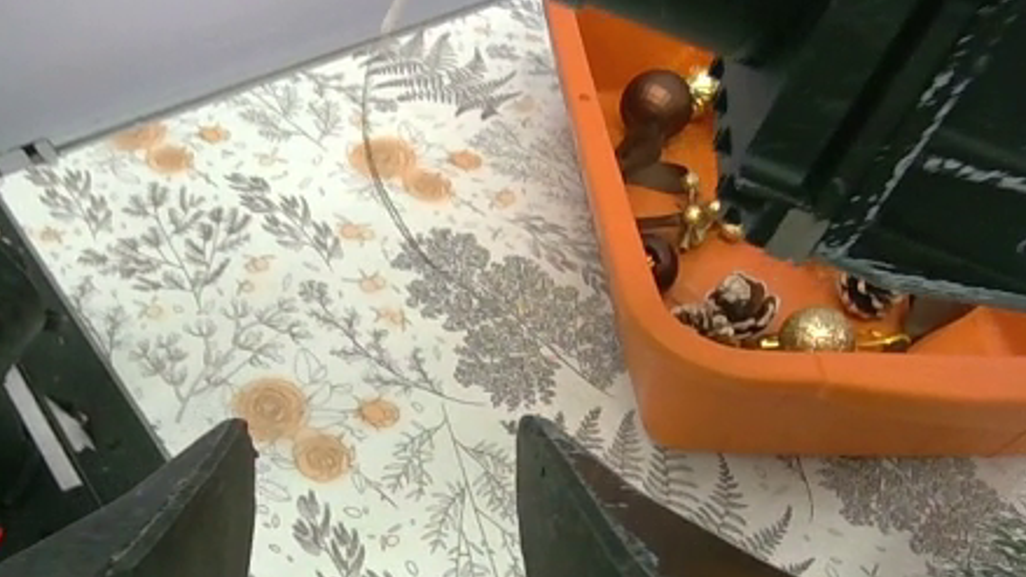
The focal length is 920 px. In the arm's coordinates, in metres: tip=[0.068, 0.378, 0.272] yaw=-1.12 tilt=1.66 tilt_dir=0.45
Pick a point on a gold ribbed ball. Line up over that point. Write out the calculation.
Gold ribbed ball: at (814, 330)
Spot straight below the gripper: below the picture
Offset right in the picture ≈ 0.219 m
Offset up in the picture ≈ 0.239 m
Picture right, in the arm's axes = (cos(yaw), sin(yaw)) = (cos(-1.12), sin(-1.12)) = (0.436, -0.900)
Picture up, in the arm's axes = (-sin(yaw), cos(yaw)) = (0.900, 0.436)
Move = offset right · picture right + offset up · picture up = 0.219 · (0.436, -0.900) + 0.239 · (0.900, 0.436) = (0.311, -0.093) m
New position = tip + move = (0.068, 0.378) + (0.311, -0.093) = (0.379, 0.285) m
Length of the move = √(0.311² + (-0.093)²) = 0.325 m
Already lined up (within 0.02 m)? 0.325 ≥ 0.02, so no
